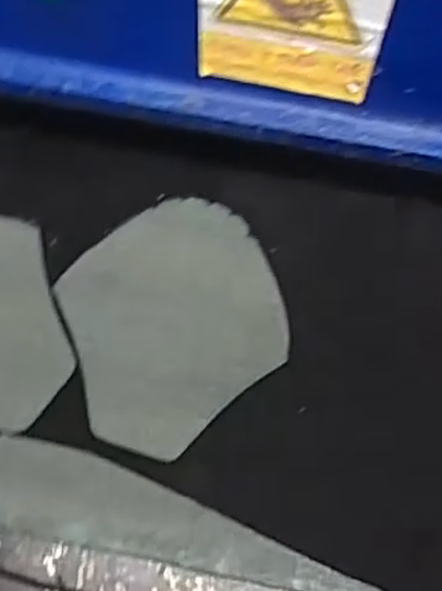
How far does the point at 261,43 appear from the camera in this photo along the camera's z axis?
52.3 centimetres

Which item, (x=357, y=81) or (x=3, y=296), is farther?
(x=3, y=296)

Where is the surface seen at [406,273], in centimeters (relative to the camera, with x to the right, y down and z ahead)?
(17.1, -2.1, 66.3)

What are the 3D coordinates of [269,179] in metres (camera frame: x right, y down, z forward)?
(0.046, -0.110, 0.684)

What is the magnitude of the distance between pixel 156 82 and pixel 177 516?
13.43 inches

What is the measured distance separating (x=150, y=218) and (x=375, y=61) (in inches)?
9.61

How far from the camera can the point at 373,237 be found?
0.67m

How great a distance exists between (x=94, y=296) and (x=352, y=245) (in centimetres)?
23.8

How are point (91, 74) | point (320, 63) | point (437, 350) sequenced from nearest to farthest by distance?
point (320, 63) → point (91, 74) → point (437, 350)

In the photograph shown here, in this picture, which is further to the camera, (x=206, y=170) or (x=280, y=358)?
(x=206, y=170)

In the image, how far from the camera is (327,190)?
2.211ft

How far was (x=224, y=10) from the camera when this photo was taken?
0.49 m

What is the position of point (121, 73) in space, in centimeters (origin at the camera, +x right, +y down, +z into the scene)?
(-7.8, -17.6, 57.7)

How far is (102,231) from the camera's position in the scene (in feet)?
2.18

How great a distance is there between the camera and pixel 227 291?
63.1cm

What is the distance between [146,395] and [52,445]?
86mm

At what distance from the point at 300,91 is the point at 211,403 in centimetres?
25.9

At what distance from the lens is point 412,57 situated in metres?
0.50

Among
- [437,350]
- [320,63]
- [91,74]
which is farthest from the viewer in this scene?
[437,350]

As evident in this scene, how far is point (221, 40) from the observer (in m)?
0.53

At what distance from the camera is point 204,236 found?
647mm

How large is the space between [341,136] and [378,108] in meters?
0.04

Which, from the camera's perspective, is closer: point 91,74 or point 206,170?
point 91,74
